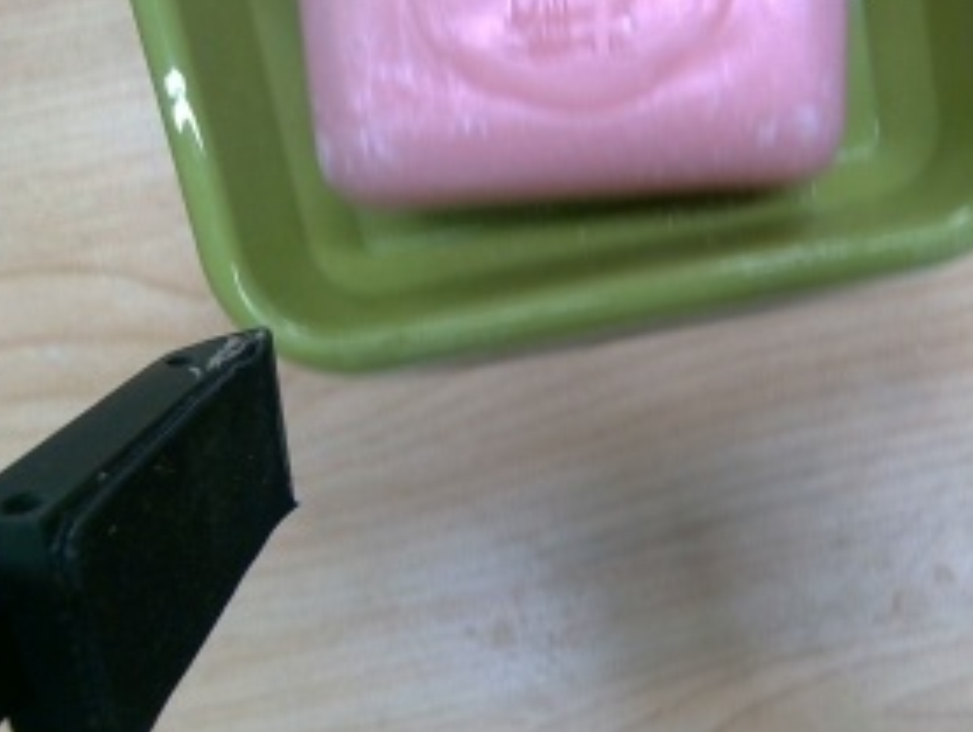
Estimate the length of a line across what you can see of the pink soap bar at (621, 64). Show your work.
True span: about 7.4 cm
Opposite edges: (309, 64), (845, 64)
Apparent span = 845 - 309 = 536 px
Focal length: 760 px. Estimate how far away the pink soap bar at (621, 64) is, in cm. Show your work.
Depth = focal length * true span / apparent span = 760 * 7.4 / 536 = 10.5 cm
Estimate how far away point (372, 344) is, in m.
0.117
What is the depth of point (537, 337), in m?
0.120
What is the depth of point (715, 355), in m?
0.152
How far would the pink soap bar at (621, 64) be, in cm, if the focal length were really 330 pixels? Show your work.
Depth = focal length * true span / apparent span = 330 * 7.4 / 536 = 4.6 cm
